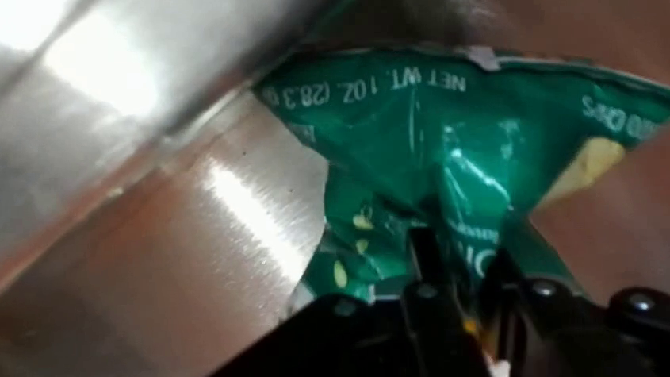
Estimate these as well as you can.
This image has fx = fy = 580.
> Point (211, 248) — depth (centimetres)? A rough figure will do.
25 cm
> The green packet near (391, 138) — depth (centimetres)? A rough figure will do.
14 cm
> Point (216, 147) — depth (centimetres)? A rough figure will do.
22 cm
